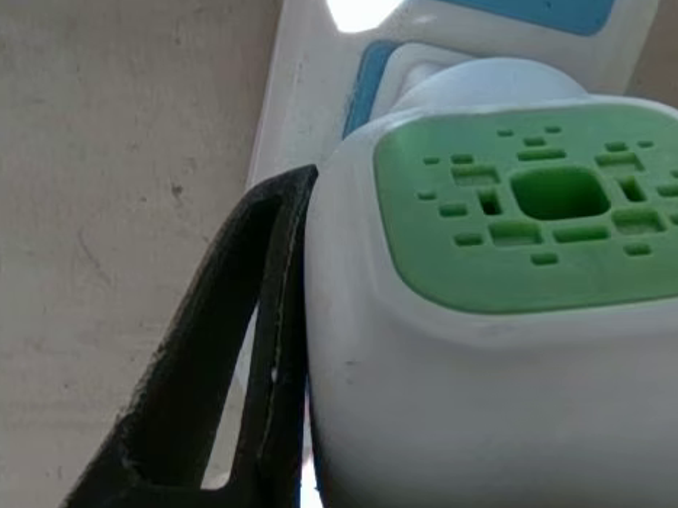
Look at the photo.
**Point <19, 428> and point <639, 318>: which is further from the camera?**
point <19, 428>

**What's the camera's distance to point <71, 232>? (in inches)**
approx. 7.2 inches

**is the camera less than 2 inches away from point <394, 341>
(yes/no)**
no

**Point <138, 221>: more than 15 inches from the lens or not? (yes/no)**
no

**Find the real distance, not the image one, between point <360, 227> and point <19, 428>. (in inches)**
approx. 4.7 inches

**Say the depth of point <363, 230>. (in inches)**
approx. 4.1 inches

